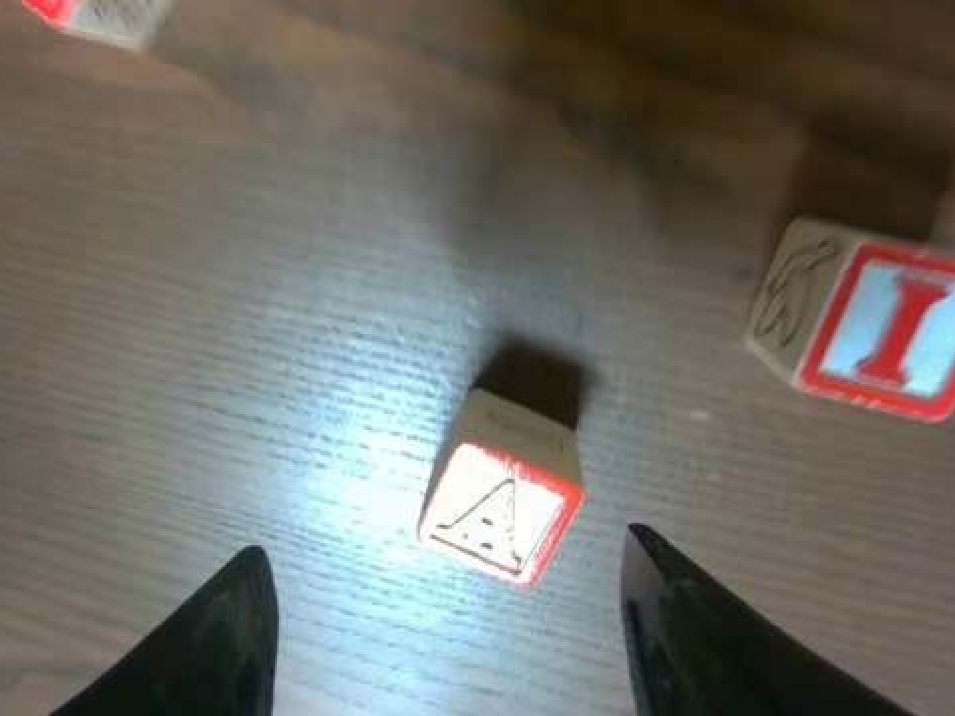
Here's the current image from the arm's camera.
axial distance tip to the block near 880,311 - 3.8 centimetres
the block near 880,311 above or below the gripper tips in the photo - above
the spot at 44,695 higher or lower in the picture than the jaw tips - lower
